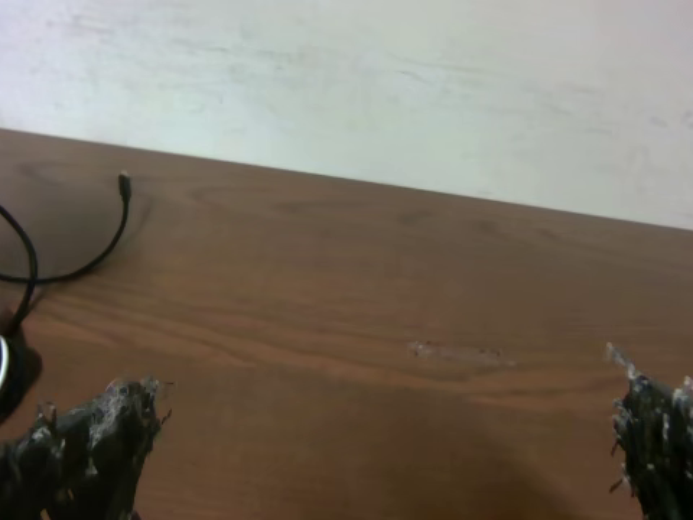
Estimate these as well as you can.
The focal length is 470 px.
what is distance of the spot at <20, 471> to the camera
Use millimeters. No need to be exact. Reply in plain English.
That's 64 mm.
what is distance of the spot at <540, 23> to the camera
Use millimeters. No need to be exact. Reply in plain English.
That's 473 mm.
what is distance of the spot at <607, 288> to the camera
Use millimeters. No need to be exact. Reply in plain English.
That's 438 mm.
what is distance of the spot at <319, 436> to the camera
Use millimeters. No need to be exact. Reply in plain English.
That's 281 mm.
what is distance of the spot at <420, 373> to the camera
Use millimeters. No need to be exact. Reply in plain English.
That's 329 mm.
